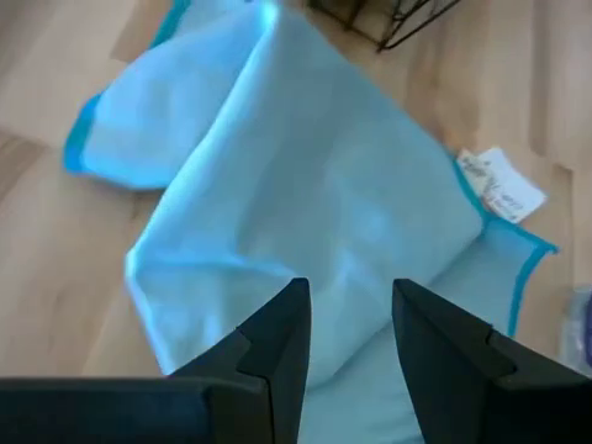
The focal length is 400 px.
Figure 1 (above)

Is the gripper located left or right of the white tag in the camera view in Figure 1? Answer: Left.
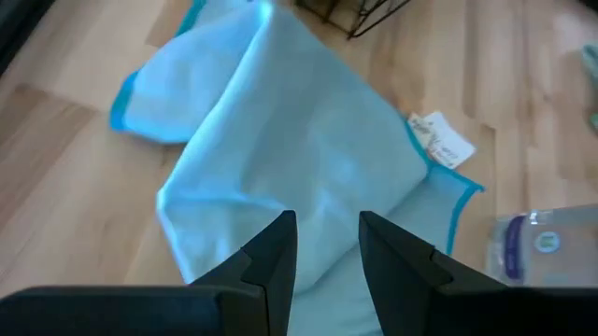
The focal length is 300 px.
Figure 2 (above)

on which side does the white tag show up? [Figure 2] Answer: Right.
